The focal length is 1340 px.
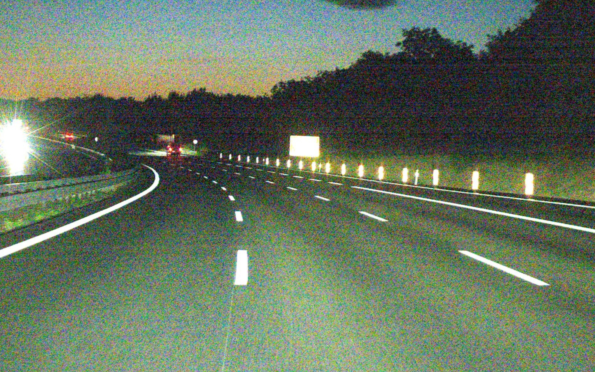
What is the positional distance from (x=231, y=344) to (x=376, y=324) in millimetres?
1956

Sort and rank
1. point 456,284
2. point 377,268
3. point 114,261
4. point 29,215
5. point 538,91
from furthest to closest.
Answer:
point 538,91, point 29,215, point 114,261, point 377,268, point 456,284

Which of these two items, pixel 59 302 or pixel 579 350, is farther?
pixel 59 302

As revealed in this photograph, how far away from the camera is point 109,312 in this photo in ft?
44.2

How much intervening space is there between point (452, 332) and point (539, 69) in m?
65.3

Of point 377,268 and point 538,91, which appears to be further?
point 538,91

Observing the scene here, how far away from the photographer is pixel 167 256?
21.4 m

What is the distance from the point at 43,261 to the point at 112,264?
5.17 feet

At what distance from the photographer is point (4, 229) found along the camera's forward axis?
29.2 m

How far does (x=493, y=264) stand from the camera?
2012cm

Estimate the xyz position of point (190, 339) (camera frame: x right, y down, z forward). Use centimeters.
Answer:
(-93, 132, 1156)

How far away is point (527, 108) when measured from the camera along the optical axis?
7349 centimetres

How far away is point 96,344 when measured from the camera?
1144 cm

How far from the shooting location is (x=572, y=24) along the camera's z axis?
2390 inches

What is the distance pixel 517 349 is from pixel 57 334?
157 inches

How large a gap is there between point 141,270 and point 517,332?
7.91 meters

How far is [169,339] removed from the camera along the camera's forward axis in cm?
1151

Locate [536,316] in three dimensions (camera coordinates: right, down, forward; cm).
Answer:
(242, 131, 1349)

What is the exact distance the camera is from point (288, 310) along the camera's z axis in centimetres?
1380

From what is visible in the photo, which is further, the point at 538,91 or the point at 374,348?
the point at 538,91

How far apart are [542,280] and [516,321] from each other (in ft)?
14.1

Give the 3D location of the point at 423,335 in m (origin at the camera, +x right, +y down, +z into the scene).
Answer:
(1.13, 1.33, 11.96)

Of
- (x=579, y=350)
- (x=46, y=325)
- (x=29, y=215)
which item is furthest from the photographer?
(x=29, y=215)
